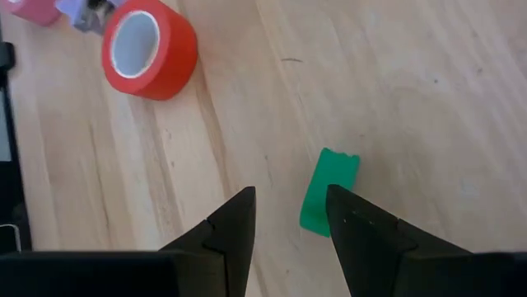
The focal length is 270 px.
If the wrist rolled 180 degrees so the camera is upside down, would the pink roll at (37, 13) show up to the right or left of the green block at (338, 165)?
right
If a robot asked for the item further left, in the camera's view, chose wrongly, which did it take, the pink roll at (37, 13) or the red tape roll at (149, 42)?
the red tape roll
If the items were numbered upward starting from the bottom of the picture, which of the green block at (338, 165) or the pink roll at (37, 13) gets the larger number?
the pink roll
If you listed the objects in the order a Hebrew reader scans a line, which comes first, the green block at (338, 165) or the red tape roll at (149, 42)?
the green block
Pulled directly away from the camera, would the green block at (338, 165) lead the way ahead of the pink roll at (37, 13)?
no
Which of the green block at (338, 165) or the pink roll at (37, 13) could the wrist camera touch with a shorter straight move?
the green block
